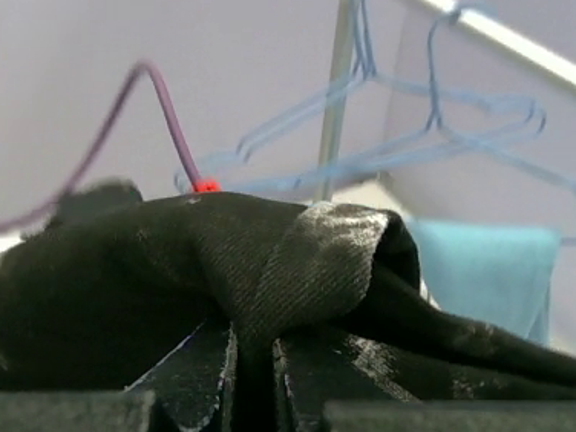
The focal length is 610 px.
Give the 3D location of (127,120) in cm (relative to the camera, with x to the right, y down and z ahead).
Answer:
(-23.3, -13.9, 86.6)

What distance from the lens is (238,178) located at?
103.7 centimetres

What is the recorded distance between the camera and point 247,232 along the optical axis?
0.379 ft

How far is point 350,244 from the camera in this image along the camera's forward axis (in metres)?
0.110

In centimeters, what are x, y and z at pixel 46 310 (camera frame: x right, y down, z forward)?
(-5.8, 2.3, 14.2)

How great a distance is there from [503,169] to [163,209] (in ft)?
2.739

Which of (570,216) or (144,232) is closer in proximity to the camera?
(144,232)

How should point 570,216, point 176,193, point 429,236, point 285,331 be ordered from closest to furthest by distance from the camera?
point 285,331
point 429,236
point 570,216
point 176,193

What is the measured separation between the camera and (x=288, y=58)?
0.941 meters

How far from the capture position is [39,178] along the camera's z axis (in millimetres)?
851

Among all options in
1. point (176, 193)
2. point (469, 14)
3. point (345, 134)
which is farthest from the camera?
point (345, 134)

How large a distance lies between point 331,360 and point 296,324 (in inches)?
0.57

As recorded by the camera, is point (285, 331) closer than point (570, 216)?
Yes

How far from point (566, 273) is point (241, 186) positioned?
0.524 metres

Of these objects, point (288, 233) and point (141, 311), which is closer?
point (288, 233)

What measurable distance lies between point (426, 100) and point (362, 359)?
956mm

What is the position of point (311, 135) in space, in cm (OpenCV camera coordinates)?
(4.1, -14.1, 106.0)

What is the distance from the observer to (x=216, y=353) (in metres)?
0.093

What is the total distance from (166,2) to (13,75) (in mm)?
220

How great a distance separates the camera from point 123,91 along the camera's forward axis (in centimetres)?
80.8

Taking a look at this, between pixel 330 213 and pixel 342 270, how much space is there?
0.52 inches

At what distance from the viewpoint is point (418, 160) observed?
106.0cm

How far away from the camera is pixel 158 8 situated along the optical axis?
0.789 metres
